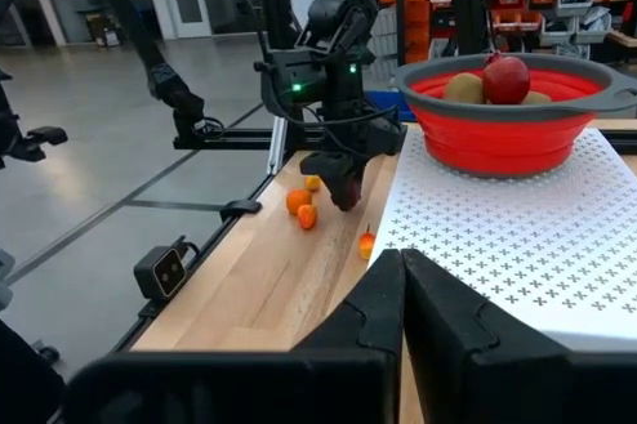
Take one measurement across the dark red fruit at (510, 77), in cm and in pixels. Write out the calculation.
Actual span ≈ 4.2 cm
Opposite edges: (482, 77), (529, 77)
Span in pixels = 529 - 482 = 47 px
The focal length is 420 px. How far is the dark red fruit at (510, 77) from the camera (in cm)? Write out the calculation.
Distance from the camera = focal length · actual span / span in pixels = 420 · 4.2 / 47 = 37.5 cm
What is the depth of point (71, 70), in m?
5.946
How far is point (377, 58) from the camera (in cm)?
315.5
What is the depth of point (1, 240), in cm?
237.5
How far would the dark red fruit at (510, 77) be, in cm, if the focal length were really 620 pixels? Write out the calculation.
Distance from the camera = focal length · actual span / span in pixels = 620 · 4.2 / 47 = 55.4 cm
